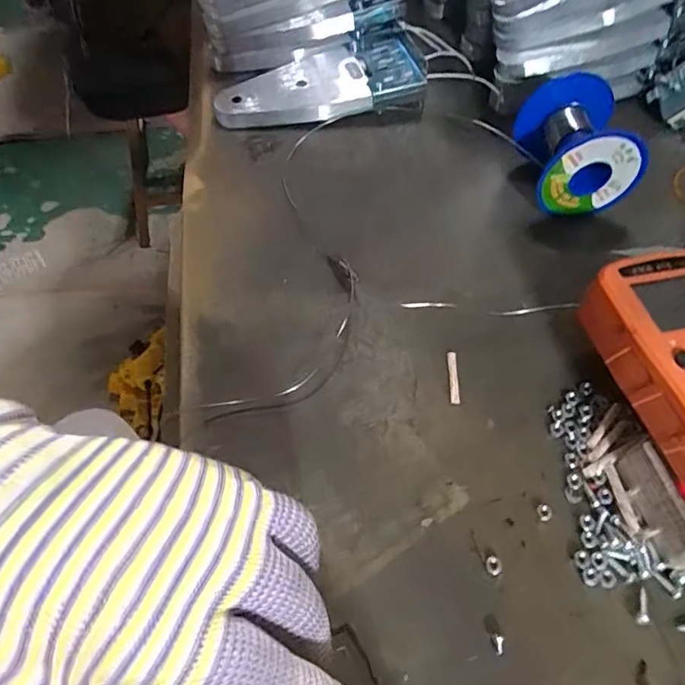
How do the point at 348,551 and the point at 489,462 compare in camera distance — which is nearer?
the point at 348,551

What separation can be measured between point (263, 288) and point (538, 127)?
0.721ft

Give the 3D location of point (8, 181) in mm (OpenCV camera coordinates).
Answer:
(-938, -451, 1503)

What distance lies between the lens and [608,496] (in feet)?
0.829

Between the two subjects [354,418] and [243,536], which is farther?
[354,418]

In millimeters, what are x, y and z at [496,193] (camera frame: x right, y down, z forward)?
(111, -107, 383)

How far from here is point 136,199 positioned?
4.554 ft

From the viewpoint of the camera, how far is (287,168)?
39.0 cm

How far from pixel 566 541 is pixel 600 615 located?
1.23 inches

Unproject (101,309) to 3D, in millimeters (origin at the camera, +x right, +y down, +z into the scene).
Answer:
(-578, -80, 1279)

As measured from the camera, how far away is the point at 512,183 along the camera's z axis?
0.384m

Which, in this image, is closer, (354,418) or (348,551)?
(348,551)

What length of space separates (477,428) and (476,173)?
0.212 m

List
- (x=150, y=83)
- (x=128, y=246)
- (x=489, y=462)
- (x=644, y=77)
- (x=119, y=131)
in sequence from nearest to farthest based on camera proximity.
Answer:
(x=489, y=462), (x=644, y=77), (x=150, y=83), (x=128, y=246), (x=119, y=131)

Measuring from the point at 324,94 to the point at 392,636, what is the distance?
36.6 centimetres

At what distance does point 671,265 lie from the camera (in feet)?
0.826

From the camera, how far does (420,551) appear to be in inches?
9.51

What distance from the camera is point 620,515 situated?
9.69 inches

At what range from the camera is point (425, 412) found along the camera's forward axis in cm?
27.9

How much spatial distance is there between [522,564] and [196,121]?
379 millimetres

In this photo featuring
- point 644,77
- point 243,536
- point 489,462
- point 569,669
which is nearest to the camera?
point 243,536

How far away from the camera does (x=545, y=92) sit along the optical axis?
347 mm

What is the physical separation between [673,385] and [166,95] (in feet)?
3.514
